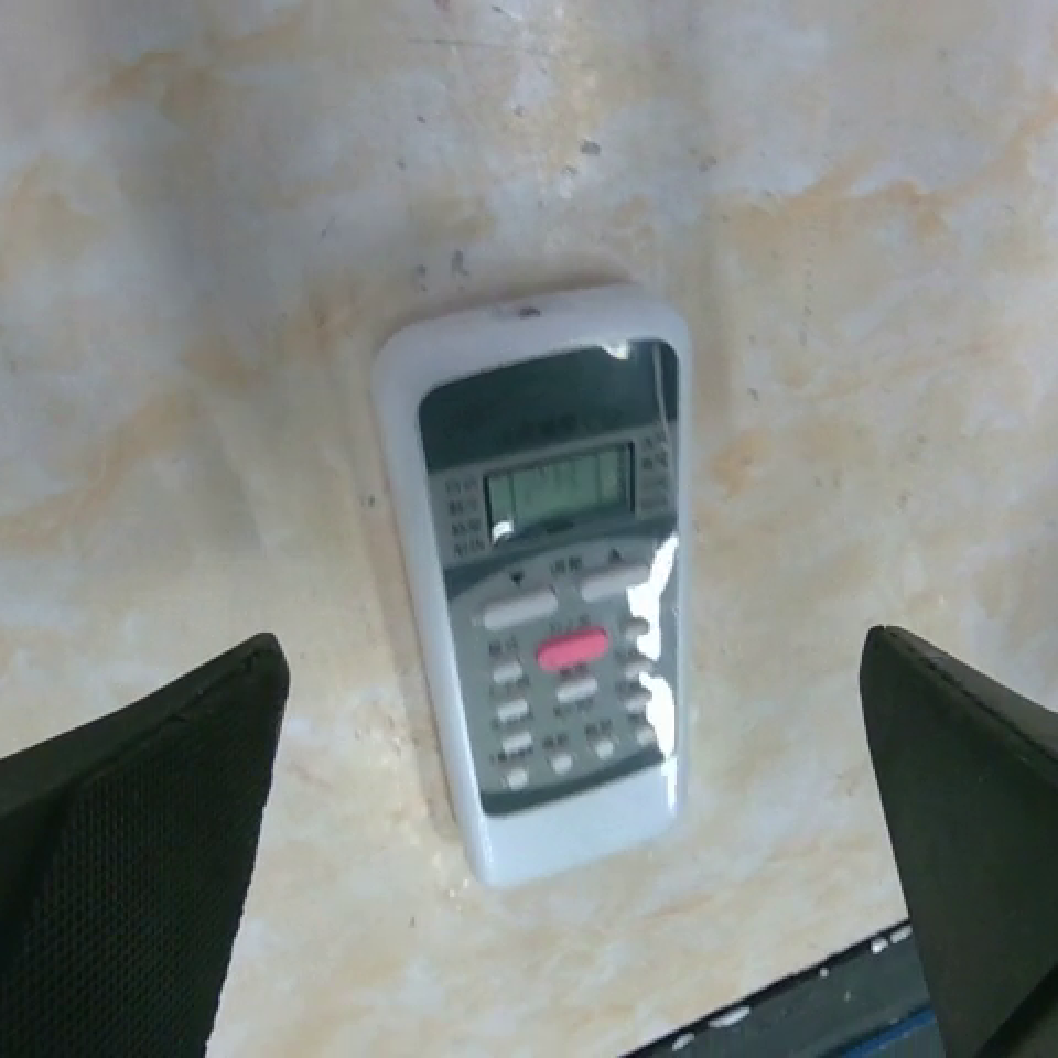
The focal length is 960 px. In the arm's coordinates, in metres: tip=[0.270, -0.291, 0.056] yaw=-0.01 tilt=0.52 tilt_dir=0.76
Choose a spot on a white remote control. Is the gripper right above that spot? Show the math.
White remote control: pixel (534, 391)
Spot straight below the gripper: (523, 568)
Gap right in the picture ≈ 0.003 m
Gap up in the picture ≈ 0.034 m
Picture right, in the arm's axes = (cos(yaw), sin(yaw)) = (cos(-0.01), sin(-0.01)) = (1.000, -0.010)
Picture up, in the arm's axes = (-sin(yaw), cos(yaw)) = (0.010, 1.000)
Move = gap right × picture right + gap up × picture up = 0.003 × (1.000, -0.010) + 0.034 × (0.010, 1.000) = (0.003, 0.034) m
Goal = tip + move = (0.270, -0.291) + (0.003, 0.034) = (0.273, -0.257) m
Distance to move = √(0.003² + 0.034²) = 0.034 m
Lined up (within 0.02 m)? 0.034 ≥ 0.02, so no
